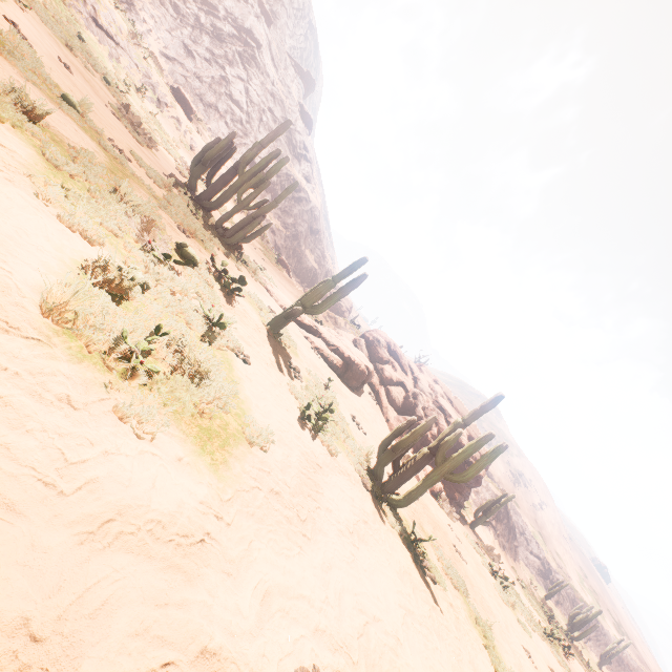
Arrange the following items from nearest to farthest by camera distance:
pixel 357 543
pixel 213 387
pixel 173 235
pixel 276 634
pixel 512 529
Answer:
1. pixel 276 634
2. pixel 213 387
3. pixel 357 543
4. pixel 173 235
5. pixel 512 529

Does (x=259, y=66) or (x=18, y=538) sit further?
(x=259, y=66)

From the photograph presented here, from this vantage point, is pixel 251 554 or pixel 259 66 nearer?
pixel 251 554

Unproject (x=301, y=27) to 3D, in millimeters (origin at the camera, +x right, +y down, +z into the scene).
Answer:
(-6900, -62311, 67938)

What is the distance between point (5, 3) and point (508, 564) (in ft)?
134

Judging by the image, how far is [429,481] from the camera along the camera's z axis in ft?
25.6

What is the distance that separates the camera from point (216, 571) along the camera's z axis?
2531 millimetres

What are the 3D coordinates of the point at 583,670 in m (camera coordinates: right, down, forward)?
(15.62, 21.12, 21.22)

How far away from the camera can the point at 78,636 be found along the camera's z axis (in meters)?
1.62

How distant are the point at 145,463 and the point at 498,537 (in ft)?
116

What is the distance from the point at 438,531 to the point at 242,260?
1241cm

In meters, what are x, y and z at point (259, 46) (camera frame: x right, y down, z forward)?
(-10.50, -39.90, 46.34)

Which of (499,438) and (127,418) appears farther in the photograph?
(499,438)

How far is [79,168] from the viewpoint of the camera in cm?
557

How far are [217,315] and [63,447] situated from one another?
181 inches

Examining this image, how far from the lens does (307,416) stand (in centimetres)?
684

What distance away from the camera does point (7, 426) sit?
1.99 m

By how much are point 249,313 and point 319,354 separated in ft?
21.1

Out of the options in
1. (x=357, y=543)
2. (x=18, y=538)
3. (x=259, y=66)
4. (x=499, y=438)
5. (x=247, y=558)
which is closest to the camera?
(x=18, y=538)

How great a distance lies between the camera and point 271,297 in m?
14.7

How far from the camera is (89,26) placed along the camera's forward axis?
1772cm

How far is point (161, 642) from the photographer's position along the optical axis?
1.91m

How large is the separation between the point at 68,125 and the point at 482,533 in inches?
1298
